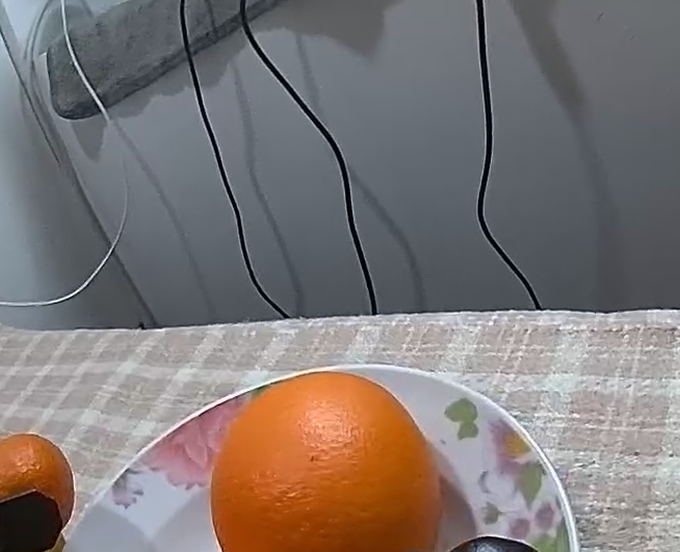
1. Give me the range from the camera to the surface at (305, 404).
Approx. 16.7 cm
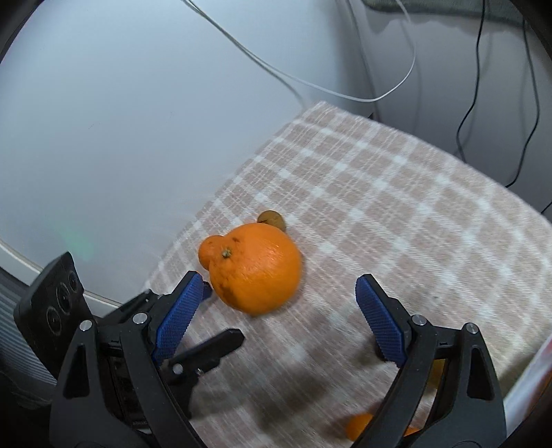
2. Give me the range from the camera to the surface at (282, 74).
Approx. 24.5 cm
